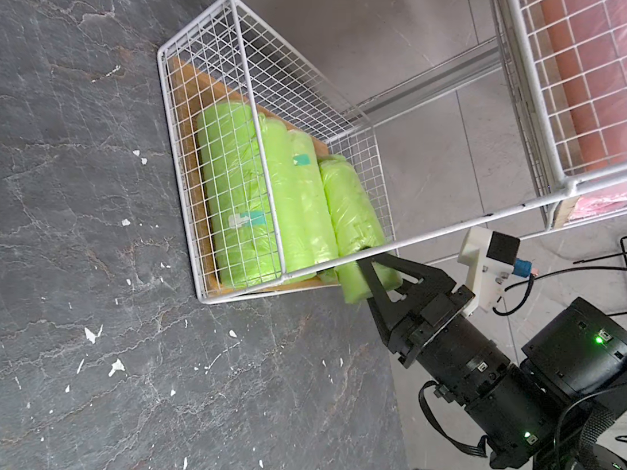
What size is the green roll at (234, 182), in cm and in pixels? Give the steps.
True size ≈ 13.1 cm
Edges: (222, 102), (251, 284)
Size in pixels = sqrt((251 - 222)^2 + (284 - 102)^2) = 184 px
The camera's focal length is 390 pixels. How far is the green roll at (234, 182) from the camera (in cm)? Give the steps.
Distance = focal length * true size / size in pixels = 390 * 13.1 / 184 = 27.8 cm
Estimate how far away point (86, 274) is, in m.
0.231
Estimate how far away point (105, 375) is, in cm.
22.8
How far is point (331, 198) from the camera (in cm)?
42.0
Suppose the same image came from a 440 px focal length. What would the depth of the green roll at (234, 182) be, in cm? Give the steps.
Distance = focal length * true size / size in pixels = 440 * 13.1 / 184 = 31.3 cm
